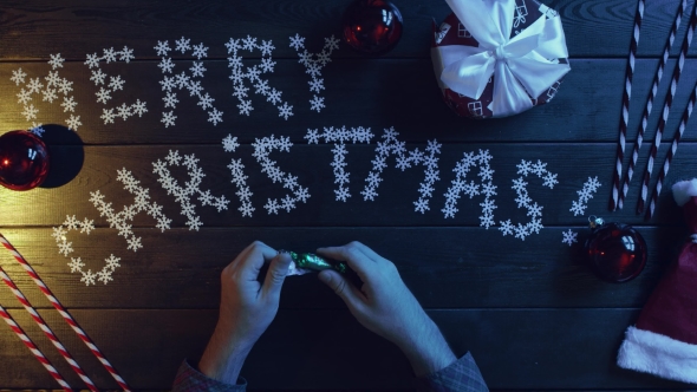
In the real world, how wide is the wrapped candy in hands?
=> Roughly 0.020 m
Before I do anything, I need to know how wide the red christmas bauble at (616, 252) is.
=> Roughly 0.070 m
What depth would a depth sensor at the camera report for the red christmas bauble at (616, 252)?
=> Roughly 0.786 m
